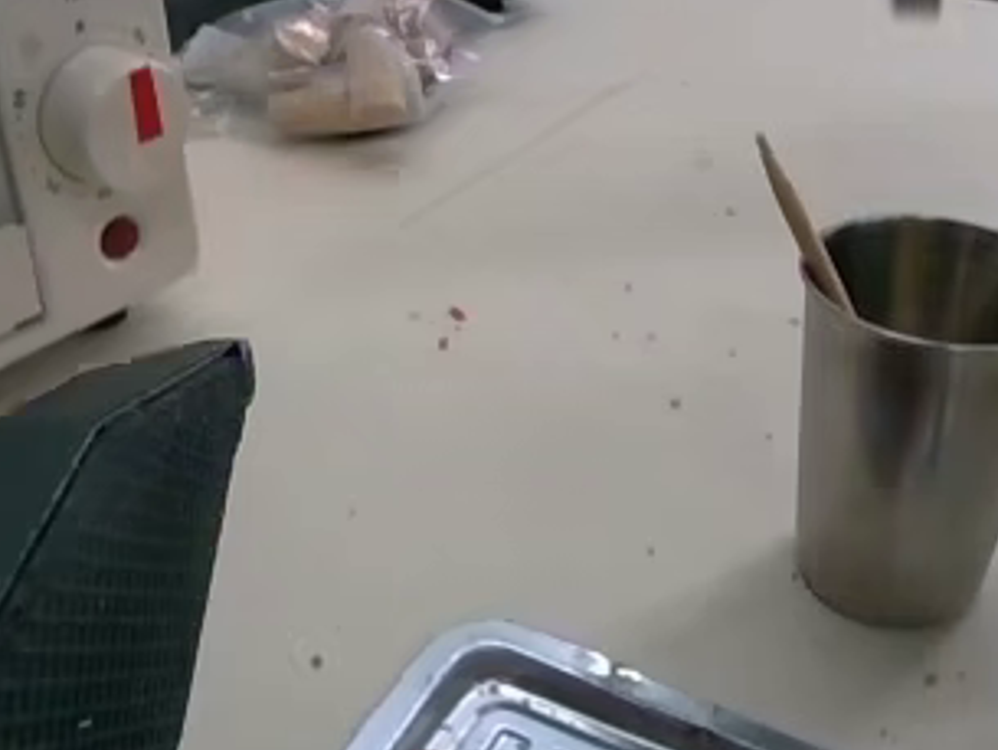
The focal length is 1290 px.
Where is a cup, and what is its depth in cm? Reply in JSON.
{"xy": [917, 394], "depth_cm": 27.3}
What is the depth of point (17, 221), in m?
0.33
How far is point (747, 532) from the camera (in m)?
0.34
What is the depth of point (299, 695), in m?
0.28
